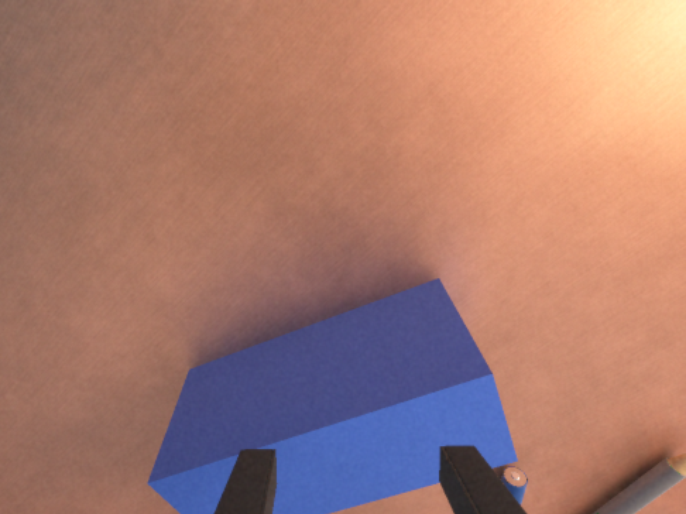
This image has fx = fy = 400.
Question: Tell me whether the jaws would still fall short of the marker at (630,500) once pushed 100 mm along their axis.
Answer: Yes

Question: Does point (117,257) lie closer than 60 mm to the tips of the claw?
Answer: No

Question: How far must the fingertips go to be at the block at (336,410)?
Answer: 36 mm

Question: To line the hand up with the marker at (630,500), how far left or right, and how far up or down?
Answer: 196 mm right, 119 mm down

